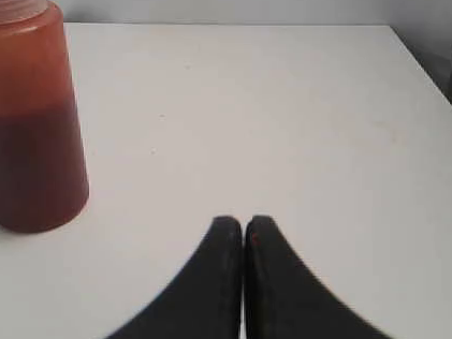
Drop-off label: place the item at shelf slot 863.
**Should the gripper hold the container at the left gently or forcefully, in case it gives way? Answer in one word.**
Gently

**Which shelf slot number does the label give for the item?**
Slot 863

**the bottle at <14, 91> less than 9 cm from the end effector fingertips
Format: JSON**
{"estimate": false}

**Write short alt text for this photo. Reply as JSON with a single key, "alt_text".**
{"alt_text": "A pale, mostly empty tabletop with a container partly in view at the left and dark gripper fingers at the bottom."}

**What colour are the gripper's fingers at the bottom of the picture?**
Black

